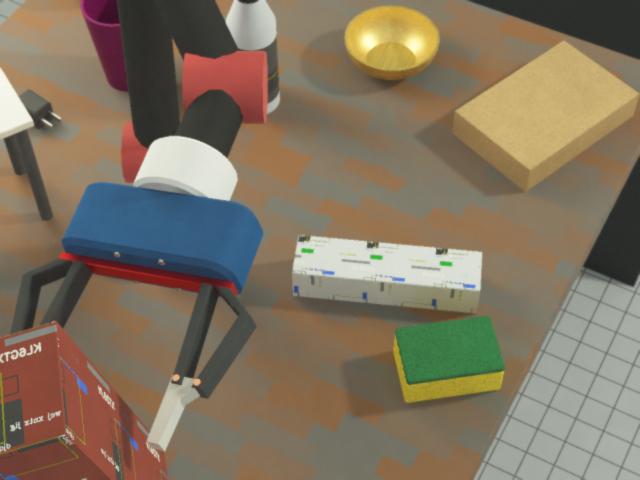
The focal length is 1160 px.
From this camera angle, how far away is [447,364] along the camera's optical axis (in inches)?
40.62

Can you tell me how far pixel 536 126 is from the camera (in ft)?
3.971

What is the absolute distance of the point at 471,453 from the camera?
3.348 feet

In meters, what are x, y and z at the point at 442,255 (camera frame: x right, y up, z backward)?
(0.117, -0.015, -1.105)

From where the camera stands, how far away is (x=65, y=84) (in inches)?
51.36

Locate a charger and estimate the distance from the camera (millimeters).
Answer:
(38, 109), 1244 millimeters

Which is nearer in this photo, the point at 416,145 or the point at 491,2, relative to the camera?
the point at 416,145

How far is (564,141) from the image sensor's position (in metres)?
1.197

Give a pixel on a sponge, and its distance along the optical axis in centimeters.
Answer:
[448, 359], 103.5 centimeters

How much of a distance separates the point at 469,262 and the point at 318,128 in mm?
258

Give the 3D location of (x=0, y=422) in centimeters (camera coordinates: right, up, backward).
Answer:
(-17.9, -10.2, -64.9)

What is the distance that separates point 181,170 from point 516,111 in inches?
20.62

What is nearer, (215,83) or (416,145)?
(215,83)

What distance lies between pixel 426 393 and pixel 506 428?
0.903 m

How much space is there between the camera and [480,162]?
122.8 cm

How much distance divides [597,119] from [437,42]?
7.80 inches

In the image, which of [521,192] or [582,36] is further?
[582,36]

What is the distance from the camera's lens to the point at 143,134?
101.5 cm

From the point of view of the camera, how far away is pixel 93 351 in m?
1.089
